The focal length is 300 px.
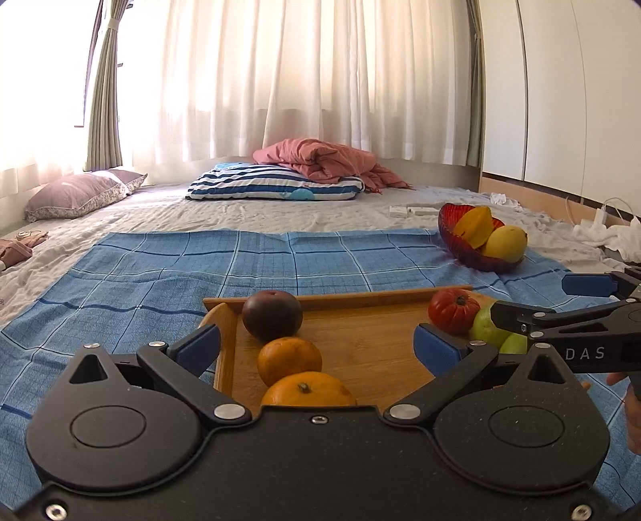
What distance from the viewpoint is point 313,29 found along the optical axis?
1.343 meters

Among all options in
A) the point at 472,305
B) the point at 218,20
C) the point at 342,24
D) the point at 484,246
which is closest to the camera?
the point at 472,305

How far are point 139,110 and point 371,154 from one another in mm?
1330

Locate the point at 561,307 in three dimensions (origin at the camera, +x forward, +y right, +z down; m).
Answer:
(0.371, 0.404, 0.092)

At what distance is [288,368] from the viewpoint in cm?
21.4

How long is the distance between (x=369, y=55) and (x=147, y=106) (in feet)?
4.311

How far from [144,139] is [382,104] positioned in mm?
1388

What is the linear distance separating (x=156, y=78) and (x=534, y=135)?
6.667 ft

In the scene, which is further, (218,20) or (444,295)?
(218,20)

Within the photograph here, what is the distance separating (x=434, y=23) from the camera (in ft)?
4.643

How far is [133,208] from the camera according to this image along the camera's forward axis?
984mm

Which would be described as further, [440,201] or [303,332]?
[440,201]

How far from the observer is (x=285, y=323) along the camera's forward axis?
29.6 centimetres

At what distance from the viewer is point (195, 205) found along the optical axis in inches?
39.96

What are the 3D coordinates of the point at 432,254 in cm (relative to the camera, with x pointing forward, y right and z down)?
(58.5, 23.3, 0.4)

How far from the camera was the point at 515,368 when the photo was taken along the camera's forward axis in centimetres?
7.7

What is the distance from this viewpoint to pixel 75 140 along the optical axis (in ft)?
3.607
